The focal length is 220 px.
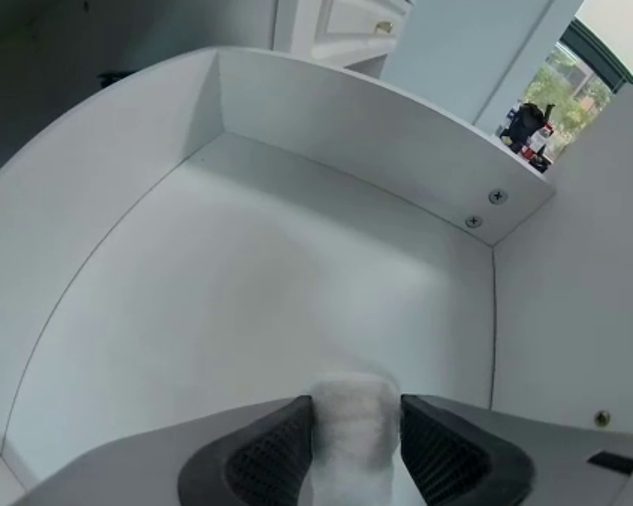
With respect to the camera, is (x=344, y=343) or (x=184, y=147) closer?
(x=344, y=343)

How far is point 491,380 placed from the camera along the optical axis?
10.8 centimetres

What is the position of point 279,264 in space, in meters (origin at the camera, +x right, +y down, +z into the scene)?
(-0.023, 0.007, 0.139)

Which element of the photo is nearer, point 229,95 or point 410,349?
point 410,349

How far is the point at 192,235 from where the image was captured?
14.3cm

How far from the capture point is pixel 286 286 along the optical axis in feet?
0.432

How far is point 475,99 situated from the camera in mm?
676

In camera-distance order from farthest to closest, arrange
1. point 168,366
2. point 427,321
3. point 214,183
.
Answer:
point 214,183 → point 427,321 → point 168,366

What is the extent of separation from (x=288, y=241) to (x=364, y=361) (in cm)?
8.8

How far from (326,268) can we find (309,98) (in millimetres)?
127

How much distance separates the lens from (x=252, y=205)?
161 mm

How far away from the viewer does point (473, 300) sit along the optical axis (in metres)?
0.140

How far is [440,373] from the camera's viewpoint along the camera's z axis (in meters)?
0.110

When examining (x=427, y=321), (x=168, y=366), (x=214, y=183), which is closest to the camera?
(x=168, y=366)

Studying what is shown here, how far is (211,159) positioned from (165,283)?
0.112 m

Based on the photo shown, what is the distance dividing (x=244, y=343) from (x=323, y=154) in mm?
156

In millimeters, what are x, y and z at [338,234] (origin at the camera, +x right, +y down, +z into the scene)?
(15, -13, 156)

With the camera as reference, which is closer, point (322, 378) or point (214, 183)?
point (322, 378)

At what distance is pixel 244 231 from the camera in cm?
14.9

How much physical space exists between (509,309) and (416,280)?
7.5 cm

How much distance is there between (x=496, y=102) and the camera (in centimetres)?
63.6

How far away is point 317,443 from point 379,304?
0.084m

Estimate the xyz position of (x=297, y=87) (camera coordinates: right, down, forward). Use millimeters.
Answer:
(-18, -123, 154)
